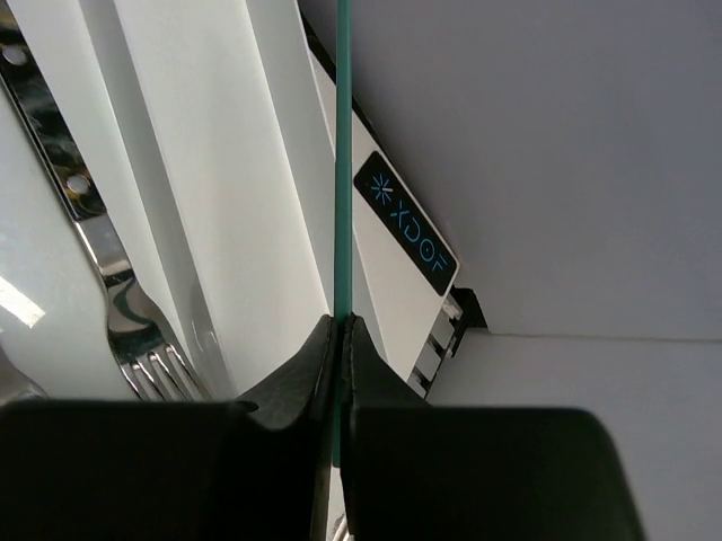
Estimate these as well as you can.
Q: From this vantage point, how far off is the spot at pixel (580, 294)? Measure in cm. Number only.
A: 29.1
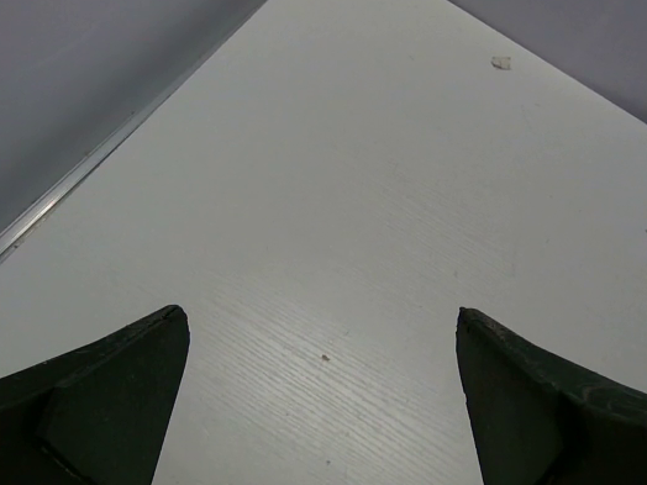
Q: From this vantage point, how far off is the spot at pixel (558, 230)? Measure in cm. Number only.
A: 50.6
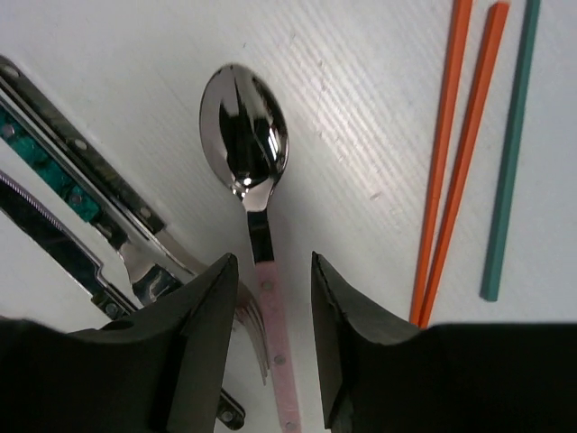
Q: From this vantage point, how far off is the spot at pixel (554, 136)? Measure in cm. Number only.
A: 18.1
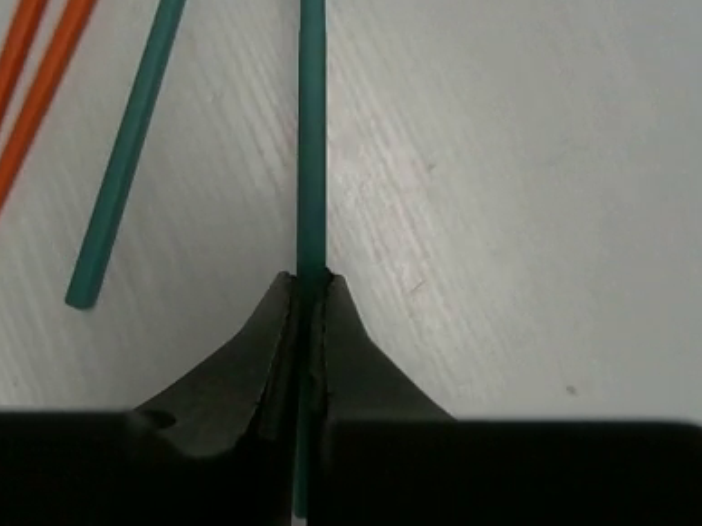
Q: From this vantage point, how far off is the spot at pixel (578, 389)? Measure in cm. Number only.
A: 20.2
